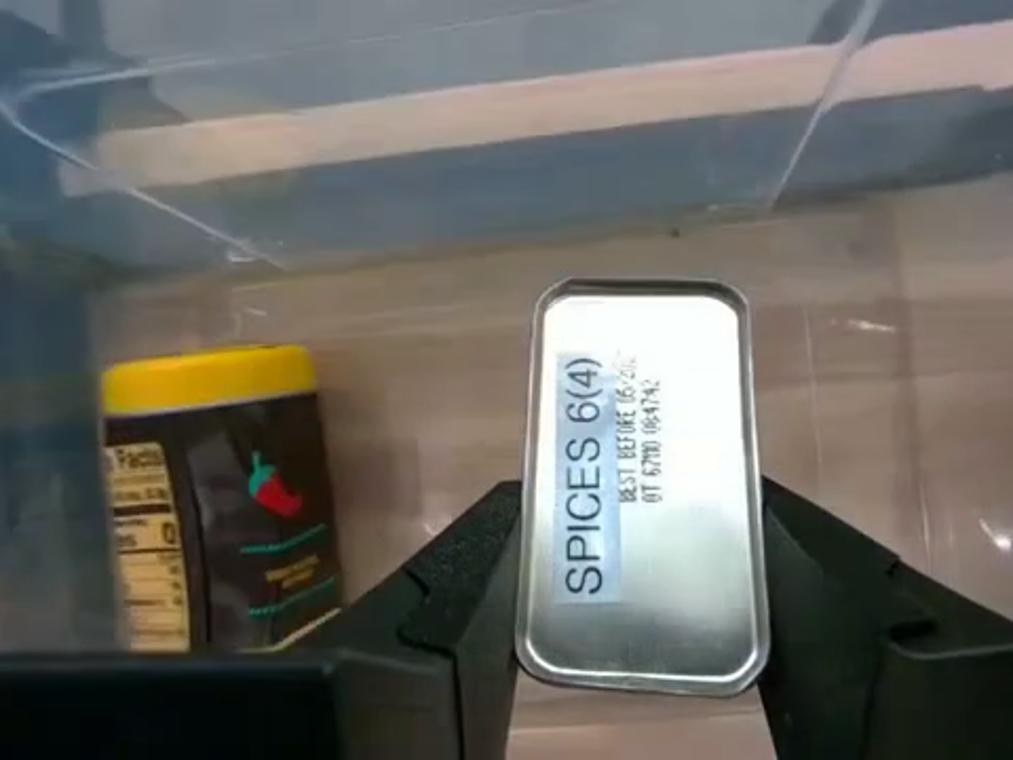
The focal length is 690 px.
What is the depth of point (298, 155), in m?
0.199
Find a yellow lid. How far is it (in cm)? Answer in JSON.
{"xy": [226, 376], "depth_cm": 15.7}
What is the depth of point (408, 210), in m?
0.193
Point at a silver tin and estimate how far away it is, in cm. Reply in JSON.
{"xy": [644, 602], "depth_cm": 8.6}
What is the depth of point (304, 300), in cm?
20.2
